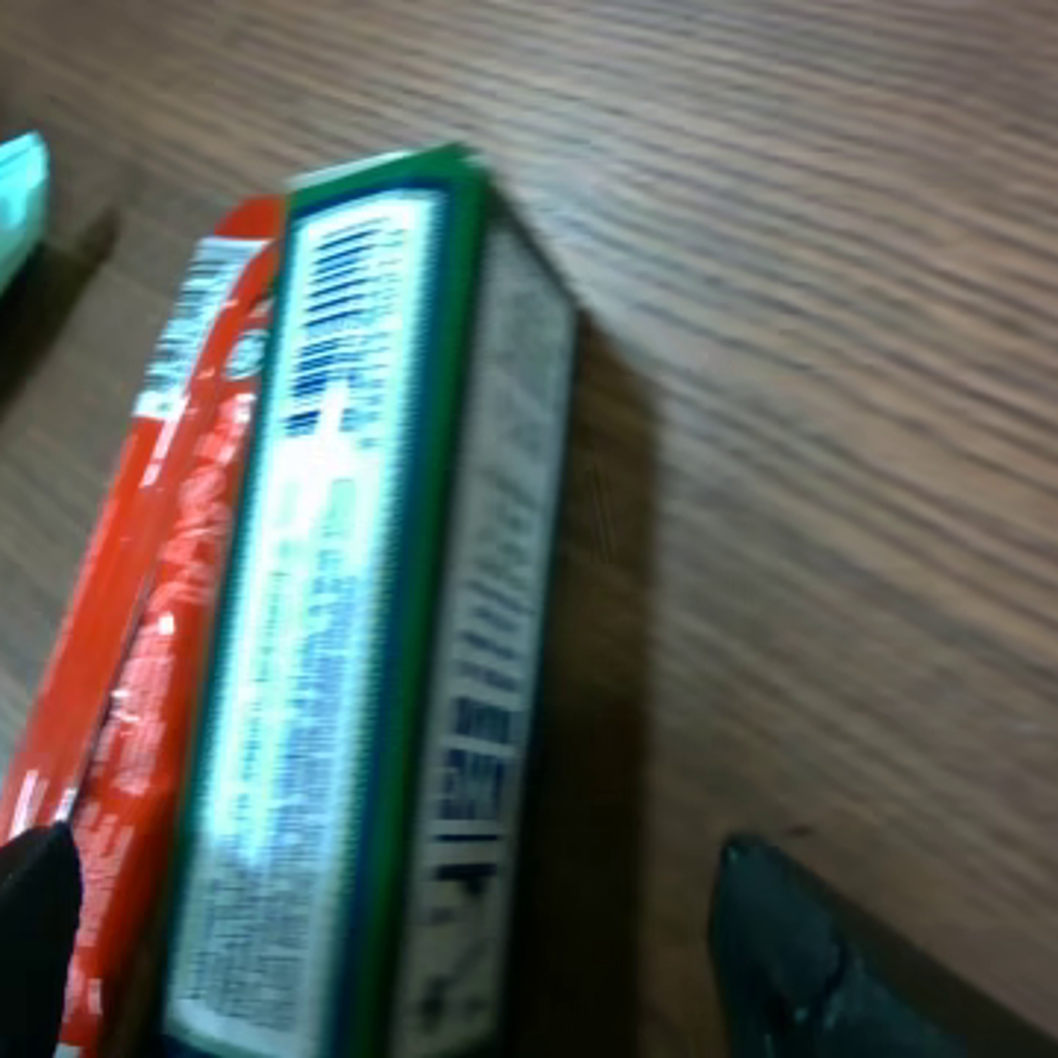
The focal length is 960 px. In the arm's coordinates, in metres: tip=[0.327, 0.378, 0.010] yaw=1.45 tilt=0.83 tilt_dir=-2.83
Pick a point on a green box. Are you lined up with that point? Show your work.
Green box: pixel (374, 674)
Where the gripper would land if lowered straight down: (391, 876)
Error right in the picture ≈ 0.005 m
Error up in the picture ≈ 0.018 m
Picture right, in the arm's axes = (cos(yaw), sin(yaw)) = (cos(1.45), sin(1.45)) = (0.121, 0.993)
Picture up, in the arm's axes = (-sin(yaw), cos(yaw)) = (-0.993, 0.121)
Move = error right * picture right + error up * picture up = 0.005 * (0.121, 0.993) + 0.018 * (-0.993, 0.121) = (-0.017, 0.007) m
Goal = tip + move = (0.327, 0.378) + (-0.017, 0.007) = (0.310, 0.385) m
Length of the move = sqrt((-0.017)^2 + 0.007^2) = 0.018 m
Lined up (within 0.02 m)? 0.018 < 0.02, so yes
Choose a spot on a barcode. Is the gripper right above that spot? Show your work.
Barcode: pixel (221, 254)
Where the gripper would land if lowered straight down: (391, 876)
Error right in the picture ≈ -0.035 m
Error up in the picture ≈ 0.088 m
Picture right, in the arm's axes = (cos(yaw), sin(yaw)) = (cos(1.45), sin(1.45)) = (0.121, 0.993)
Picture up, in the arm's axes = (-sin(yaw), cos(yaw)) = (-0.993, 0.121)
Move = error right * picture right + error up * picture up = -0.035 * (0.121, 0.993) + 0.088 * (-0.993, 0.121) = (-0.092, -0.024) m
Goal = tip + move = (0.327, 0.378) + (-0.092, -0.024) = (0.235, 0.354) m
Length of the move = sqrt((-0.092)^2 + (-0.024)^2) = 0.095 m
Lined up (within 0.02 m)? 0.095 >= 0.02, so no
